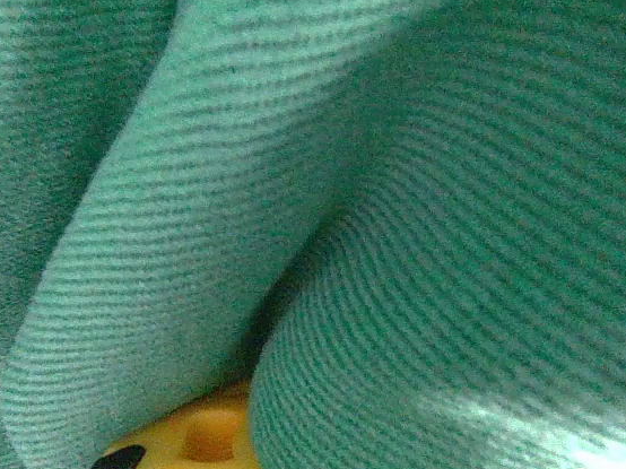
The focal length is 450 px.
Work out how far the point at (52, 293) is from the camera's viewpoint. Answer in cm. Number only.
5.8

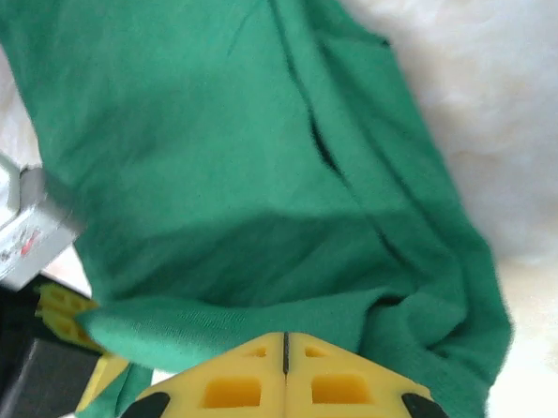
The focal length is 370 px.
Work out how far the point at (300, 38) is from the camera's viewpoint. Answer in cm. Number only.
17.9

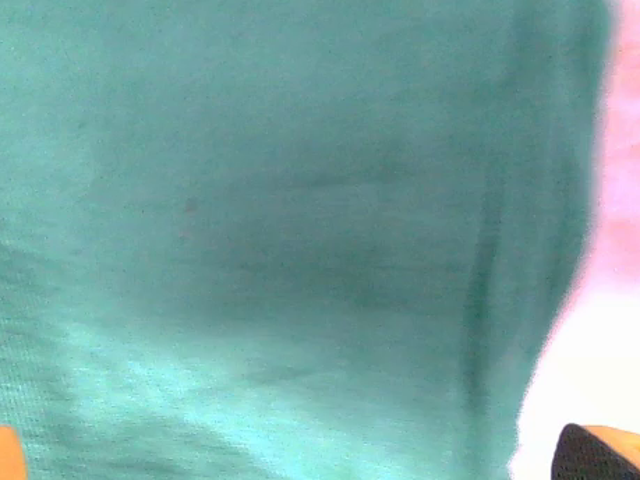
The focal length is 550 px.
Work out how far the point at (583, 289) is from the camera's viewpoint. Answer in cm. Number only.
19.2

